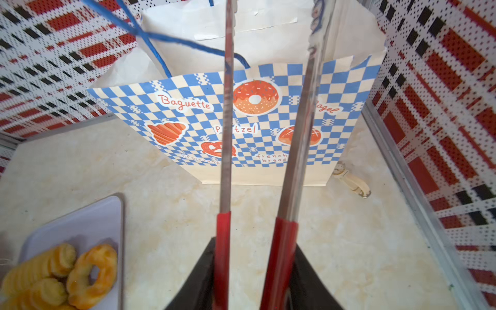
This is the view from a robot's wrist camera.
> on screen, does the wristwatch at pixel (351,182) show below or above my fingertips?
In the image, the wristwatch at pixel (351,182) is above the fingertips.
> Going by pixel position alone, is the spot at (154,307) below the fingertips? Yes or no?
Yes.
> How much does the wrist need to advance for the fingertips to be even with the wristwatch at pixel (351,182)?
It's 0.216 m.
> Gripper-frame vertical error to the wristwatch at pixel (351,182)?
Move the gripper 0.117 m down.
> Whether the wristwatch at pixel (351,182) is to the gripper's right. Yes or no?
yes
